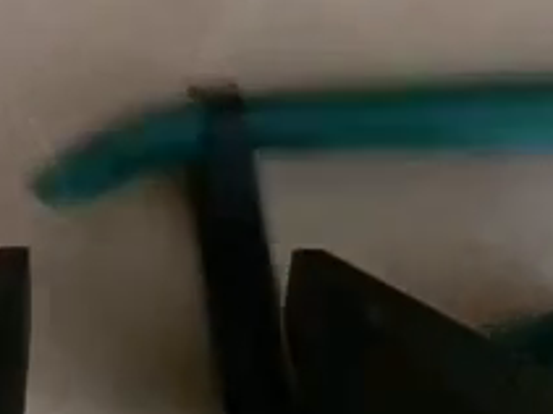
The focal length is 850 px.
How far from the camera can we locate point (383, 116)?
117 millimetres

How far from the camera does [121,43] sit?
11.0cm

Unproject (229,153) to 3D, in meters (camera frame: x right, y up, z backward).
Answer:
(-0.006, 0.007, -0.112)

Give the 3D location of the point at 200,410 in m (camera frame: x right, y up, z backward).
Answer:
(-0.011, -0.028, -0.119)

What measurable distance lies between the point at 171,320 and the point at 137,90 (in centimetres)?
3.1

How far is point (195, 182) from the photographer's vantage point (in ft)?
0.374

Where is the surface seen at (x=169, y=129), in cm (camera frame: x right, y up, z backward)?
(-1.4, 1.0, -11.1)

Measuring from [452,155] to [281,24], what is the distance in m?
0.030

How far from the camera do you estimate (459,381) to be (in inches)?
3.01

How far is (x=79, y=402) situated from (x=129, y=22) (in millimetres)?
51

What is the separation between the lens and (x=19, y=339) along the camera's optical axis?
0.291 ft

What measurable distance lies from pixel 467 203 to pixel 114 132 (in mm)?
50

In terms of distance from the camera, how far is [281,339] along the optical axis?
0.116 meters

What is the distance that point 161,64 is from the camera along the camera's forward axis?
0.111m

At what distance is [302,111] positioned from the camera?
0.376ft

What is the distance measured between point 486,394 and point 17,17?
0.070m

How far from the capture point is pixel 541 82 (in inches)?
4.95
